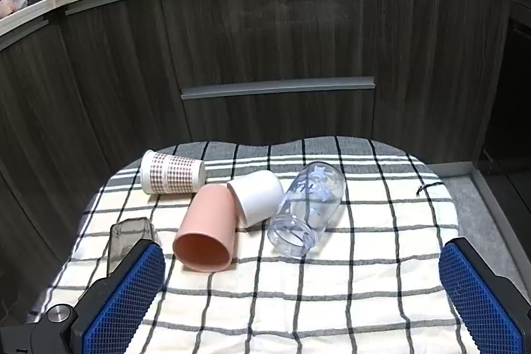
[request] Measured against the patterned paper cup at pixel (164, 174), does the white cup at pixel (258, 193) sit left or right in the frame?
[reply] right
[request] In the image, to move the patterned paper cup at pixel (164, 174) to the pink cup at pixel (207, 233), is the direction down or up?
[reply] down
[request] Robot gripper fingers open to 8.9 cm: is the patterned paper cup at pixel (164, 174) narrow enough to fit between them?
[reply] Yes
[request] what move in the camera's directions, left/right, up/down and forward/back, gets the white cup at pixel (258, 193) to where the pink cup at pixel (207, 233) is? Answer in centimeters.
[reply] left 5.2; down 3.7; back 7.1
